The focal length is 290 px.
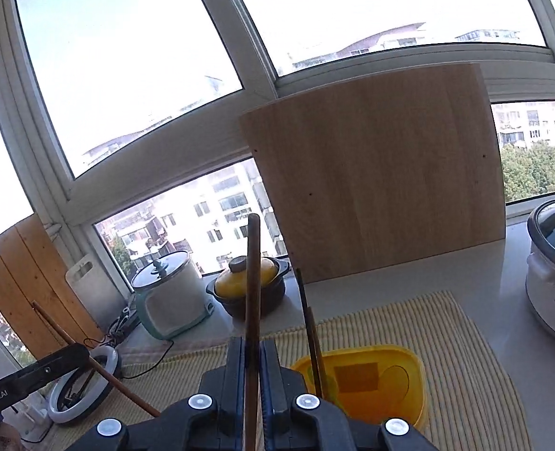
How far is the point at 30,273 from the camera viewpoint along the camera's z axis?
573mm

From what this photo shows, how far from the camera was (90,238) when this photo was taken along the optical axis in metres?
0.805

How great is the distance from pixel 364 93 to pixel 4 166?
103.2 cm

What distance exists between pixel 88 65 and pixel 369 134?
2.457ft

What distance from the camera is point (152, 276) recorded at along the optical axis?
645mm

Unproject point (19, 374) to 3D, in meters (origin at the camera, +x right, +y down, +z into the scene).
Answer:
(-0.168, 0.092, 0.115)

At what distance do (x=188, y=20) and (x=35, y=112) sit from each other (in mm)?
546

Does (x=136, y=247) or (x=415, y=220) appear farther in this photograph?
(x=136, y=247)

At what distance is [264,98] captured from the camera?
1.929 feet

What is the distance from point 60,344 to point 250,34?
91.5cm

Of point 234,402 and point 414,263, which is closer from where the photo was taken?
point 234,402

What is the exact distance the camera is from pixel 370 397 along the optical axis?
290 millimetres

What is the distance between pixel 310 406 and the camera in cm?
7.2

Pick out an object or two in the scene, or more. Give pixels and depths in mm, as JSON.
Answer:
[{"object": "yellow holder", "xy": [382, 384], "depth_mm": 279}]

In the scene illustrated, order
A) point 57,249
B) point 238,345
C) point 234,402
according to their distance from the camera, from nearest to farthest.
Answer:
point 234,402
point 238,345
point 57,249

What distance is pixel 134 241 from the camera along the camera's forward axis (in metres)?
0.840

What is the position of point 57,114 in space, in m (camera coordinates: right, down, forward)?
(-0.651, -0.374, 0.661)

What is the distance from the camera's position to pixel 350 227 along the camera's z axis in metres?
0.626
